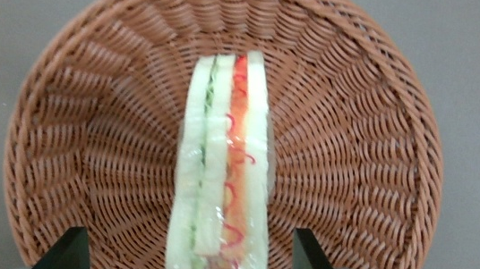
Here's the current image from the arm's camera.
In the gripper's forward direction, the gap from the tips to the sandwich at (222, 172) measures 1.8 cm.
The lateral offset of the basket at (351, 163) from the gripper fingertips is 11.6 cm right.
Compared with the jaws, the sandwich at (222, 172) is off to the right.
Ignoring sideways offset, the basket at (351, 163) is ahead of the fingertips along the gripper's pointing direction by 10.9 cm.
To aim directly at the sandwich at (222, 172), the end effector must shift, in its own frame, up.
